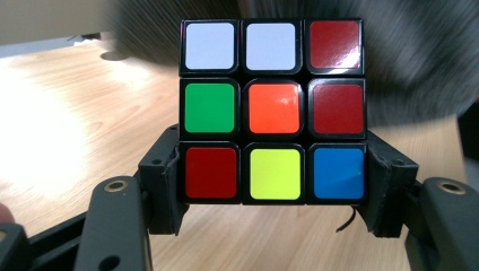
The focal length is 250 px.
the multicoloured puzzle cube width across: 63 mm
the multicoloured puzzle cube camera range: 83 mm
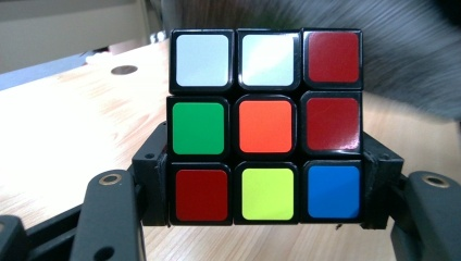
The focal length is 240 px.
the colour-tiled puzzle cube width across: 62 mm
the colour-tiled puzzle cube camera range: 76 mm
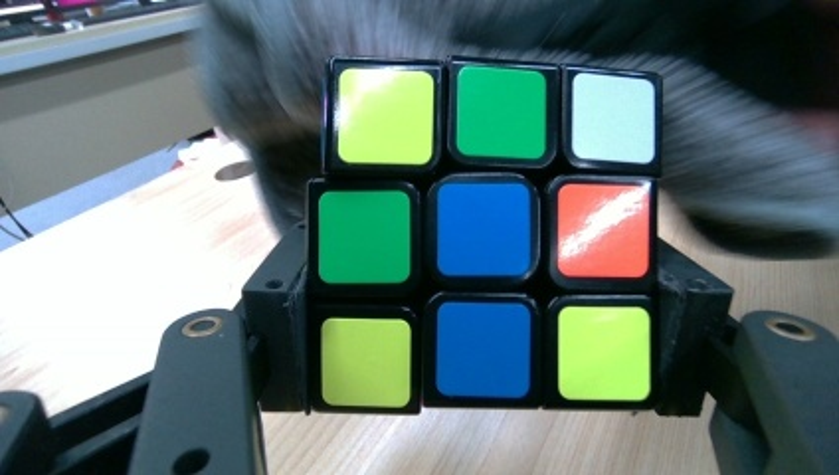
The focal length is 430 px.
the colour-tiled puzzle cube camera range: 78 mm
